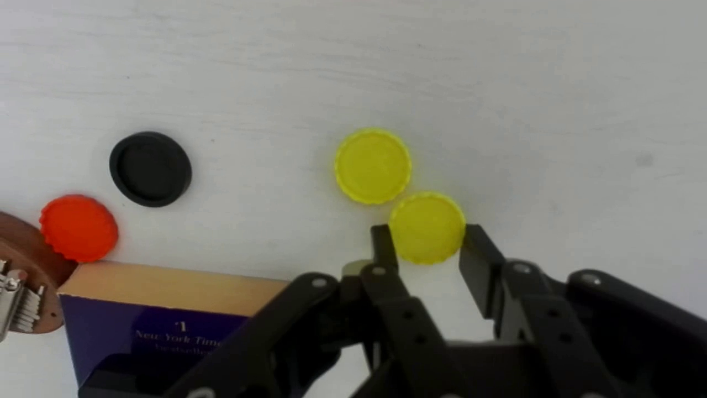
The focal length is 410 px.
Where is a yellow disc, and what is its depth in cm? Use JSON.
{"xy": [426, 243], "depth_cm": 16.8}
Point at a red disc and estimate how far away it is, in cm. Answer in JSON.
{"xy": [79, 228], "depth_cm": 18.1}
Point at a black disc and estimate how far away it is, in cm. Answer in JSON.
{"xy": [150, 169], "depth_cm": 16.9}
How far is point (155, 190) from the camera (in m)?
0.173
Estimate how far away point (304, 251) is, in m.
0.185
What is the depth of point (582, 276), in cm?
12.1
